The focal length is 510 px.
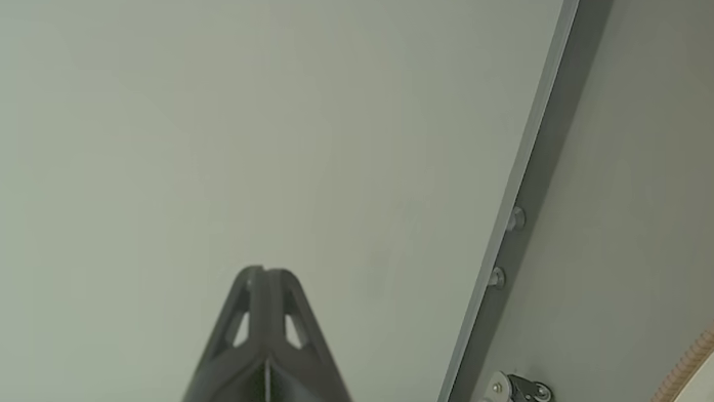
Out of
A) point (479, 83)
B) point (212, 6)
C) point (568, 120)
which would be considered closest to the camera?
point (212, 6)

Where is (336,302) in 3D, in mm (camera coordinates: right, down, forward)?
(-31, 157, 777)

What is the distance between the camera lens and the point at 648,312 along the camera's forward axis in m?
0.626

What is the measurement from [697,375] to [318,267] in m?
0.450

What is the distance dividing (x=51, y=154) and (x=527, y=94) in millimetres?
600

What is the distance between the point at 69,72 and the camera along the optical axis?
0.527 metres

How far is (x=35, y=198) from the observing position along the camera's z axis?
56.9 centimetres

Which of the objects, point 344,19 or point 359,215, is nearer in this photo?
point 344,19

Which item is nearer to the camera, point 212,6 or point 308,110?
point 212,6

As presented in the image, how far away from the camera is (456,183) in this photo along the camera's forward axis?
73.5 cm

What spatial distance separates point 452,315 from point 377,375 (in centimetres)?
16.6

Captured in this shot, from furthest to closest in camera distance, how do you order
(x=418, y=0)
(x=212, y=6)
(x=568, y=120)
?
(x=568, y=120) > (x=418, y=0) > (x=212, y=6)

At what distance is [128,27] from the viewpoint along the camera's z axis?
53.2 centimetres

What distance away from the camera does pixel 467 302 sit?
84.6 centimetres

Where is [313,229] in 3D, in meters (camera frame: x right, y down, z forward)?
(-0.060, 0.040, 0.709)

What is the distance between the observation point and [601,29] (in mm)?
714

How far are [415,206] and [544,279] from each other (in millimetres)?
230

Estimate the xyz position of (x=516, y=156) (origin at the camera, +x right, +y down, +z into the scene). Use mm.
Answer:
(210, -58, 741)

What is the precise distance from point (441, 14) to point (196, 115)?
30.8cm

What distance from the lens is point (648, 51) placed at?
0.643 m

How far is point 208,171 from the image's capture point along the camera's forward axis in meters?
0.629

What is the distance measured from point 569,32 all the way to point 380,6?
238 millimetres

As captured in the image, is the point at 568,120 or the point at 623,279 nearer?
the point at 623,279
